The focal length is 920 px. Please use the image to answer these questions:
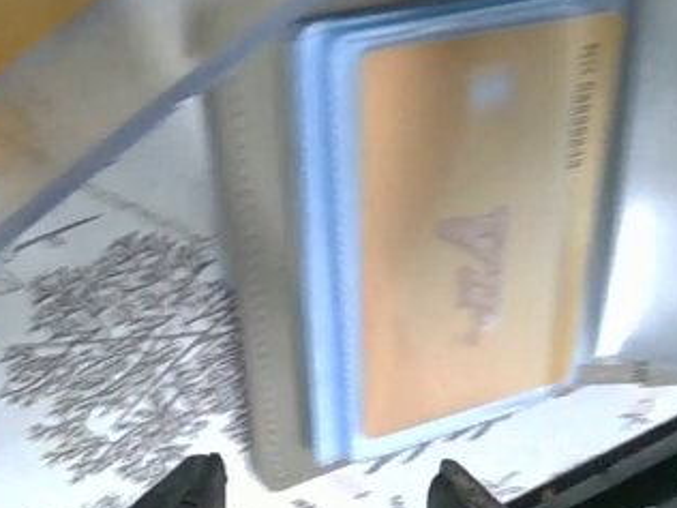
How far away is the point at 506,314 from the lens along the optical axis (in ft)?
0.660

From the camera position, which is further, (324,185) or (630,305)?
(630,305)

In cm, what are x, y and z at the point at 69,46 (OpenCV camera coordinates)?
(-4.3, -3.2, 15.0)

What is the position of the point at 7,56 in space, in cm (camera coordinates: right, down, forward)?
(-4.2, -2.5, 12.0)

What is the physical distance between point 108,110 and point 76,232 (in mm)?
22

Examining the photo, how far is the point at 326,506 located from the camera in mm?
218

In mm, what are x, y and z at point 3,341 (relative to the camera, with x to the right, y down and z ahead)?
(-61, 16, 165)

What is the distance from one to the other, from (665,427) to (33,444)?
17.8 centimetres

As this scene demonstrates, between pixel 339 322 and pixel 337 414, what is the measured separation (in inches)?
0.96

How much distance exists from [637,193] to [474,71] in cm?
5.4

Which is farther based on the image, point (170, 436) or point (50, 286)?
point (170, 436)

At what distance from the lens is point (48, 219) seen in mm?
160

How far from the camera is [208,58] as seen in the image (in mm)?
160

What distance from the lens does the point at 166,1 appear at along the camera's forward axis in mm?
153

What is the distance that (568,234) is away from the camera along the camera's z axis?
198 millimetres

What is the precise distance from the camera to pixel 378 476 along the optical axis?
221 millimetres

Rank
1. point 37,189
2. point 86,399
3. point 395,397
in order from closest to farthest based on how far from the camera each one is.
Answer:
point 37,189 < point 86,399 < point 395,397

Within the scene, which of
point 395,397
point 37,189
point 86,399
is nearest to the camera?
point 37,189

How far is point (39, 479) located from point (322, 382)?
0.060 metres

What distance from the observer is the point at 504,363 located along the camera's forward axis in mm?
207

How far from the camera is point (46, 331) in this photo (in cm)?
16.8

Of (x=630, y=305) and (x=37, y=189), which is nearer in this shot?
(x=37, y=189)

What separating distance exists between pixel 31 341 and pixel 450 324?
8.5cm
